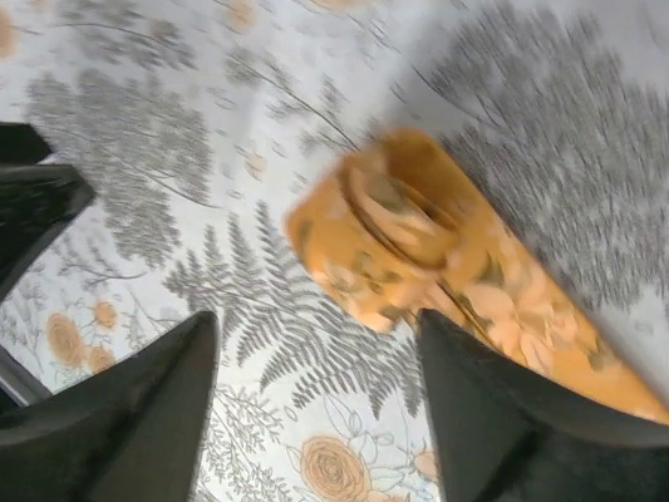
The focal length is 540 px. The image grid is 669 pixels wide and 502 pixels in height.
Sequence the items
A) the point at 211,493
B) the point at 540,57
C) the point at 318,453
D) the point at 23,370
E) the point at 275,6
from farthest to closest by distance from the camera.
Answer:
the point at 23,370, the point at 211,493, the point at 318,453, the point at 275,6, the point at 540,57

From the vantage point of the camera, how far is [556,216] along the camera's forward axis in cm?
19.5

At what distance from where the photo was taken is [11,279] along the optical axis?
0.507 ft

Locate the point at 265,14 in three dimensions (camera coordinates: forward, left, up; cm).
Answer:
(23.4, 3.0, 10.2)

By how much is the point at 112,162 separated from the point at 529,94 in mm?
224

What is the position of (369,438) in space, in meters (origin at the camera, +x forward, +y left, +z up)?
(0.260, -0.017, -0.090)

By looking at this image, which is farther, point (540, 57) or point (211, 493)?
point (211, 493)

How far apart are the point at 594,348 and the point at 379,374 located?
0.093m

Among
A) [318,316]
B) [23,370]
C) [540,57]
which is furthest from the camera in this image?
[23,370]

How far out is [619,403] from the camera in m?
0.193

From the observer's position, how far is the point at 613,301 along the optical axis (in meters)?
0.193

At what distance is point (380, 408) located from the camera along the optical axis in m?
0.253

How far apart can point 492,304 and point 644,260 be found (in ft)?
0.173

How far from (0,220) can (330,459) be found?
0.636 feet

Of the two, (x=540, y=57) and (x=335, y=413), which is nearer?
(x=540, y=57)

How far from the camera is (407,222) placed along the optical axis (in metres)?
0.182

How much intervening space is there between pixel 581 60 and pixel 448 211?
67 mm

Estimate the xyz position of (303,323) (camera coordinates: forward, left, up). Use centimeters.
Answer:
(26.3, 1.5, -3.5)

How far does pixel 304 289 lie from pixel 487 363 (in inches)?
6.36

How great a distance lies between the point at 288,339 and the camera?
270 millimetres

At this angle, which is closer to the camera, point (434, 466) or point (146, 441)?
point (146, 441)

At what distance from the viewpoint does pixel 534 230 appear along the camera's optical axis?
0.200 meters

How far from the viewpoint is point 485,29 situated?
19.2 centimetres
